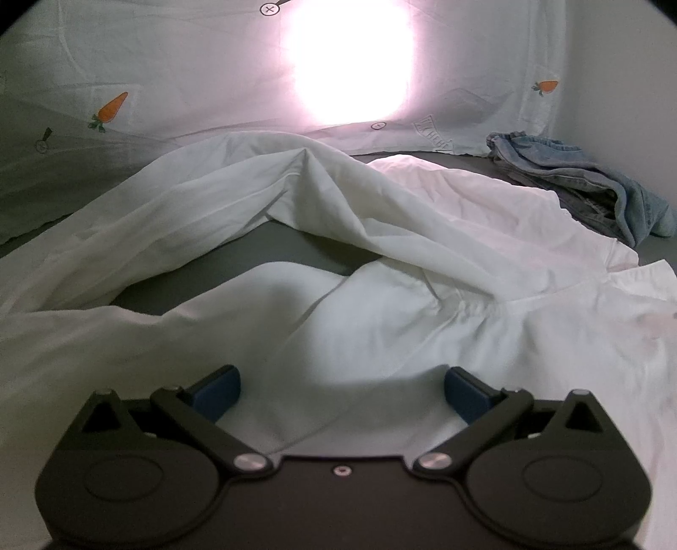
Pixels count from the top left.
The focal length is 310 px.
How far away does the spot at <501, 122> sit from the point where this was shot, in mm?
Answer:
Roughly 563 millimeters from the viewpoint.
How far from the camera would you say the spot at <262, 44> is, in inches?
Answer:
Around 13.6 inches.
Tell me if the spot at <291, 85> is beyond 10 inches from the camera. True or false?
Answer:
True.
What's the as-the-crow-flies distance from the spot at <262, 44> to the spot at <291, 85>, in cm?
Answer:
About 8.4 centimeters.
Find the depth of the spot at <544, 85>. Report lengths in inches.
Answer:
Looks like 19.3 inches.
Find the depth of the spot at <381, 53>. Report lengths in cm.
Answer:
That's 40.4 centimeters.
